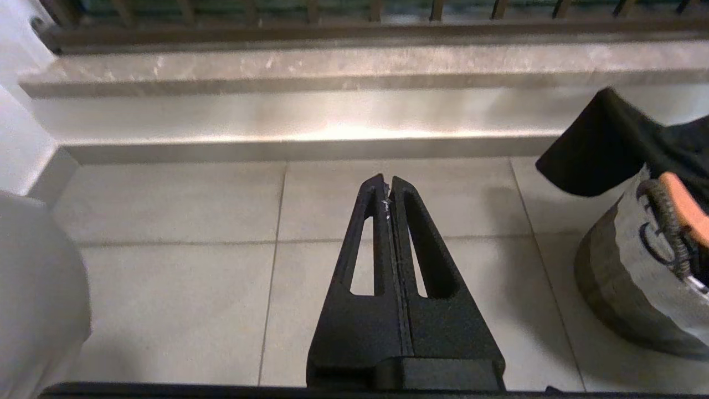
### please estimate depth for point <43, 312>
0.183 meters.

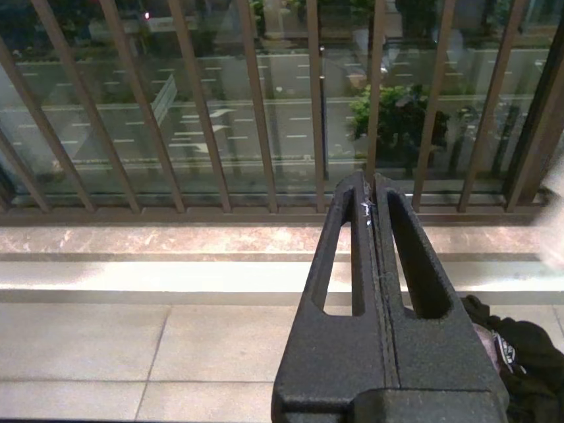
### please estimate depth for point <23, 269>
1.329 meters.

